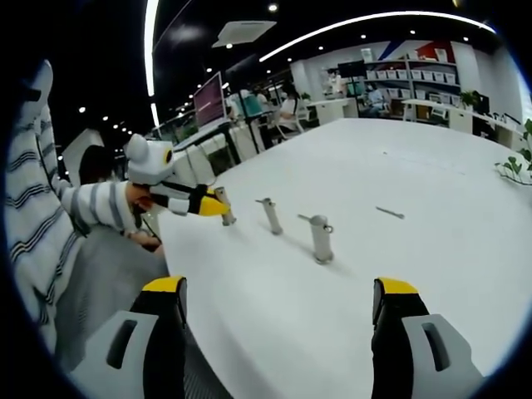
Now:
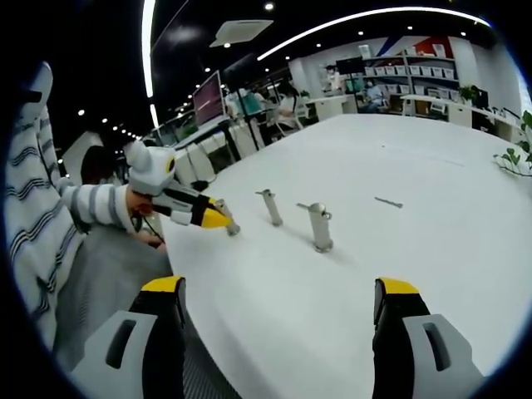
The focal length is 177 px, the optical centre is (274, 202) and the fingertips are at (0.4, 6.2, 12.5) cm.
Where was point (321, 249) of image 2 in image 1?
[321, 261]
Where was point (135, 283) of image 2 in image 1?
[133, 289]
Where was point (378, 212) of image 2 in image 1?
[378, 223]
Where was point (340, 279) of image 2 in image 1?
[340, 291]
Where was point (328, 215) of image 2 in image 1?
[330, 229]
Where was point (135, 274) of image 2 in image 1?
[133, 279]
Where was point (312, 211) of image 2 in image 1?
[313, 224]
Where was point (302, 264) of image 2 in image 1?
[302, 275]
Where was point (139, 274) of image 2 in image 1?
[136, 279]
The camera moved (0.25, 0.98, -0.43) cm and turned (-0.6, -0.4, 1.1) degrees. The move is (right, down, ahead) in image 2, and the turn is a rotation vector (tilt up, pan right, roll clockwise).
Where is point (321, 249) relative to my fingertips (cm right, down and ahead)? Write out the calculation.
Same point in image 1: (321, 261)
Lens distortion: small
With the camera's turn undone = (321, 261) rotated by (0.6, 0.4, -1.1) degrees = (323, 258)
Parallax in y = 258 - 249 = 9 px, too small to triangulate
Depth by eye ≈ 21.3 cm
Right of the camera ≈ 5.9 cm
Down from the camera ≈ 6.0 cm
From the fingertips = (right, down, depth) - fingertips = (5.9, 6.0, 21.3) - (0.4, 6.2, 12.5) = (5.5, -0.2, 8.8) cm
Would closing now pinch that exact spot? no
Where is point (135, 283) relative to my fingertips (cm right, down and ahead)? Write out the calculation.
Same point in image 1: (133, 289)
Lens distortion: too large to triangulate
Depth by eye ≈ 18.8 cm
Right of the camera ≈ -21.5 cm
Down from the camera ≈ 12.6 cm
From the fingertips = (right, down, depth) - fingertips = (-21.5, 12.6, 18.8) - (0.4, 6.2, 12.5) = (-21.9, 6.4, 6.3) cm
Would closing now pinch that exact spot? no
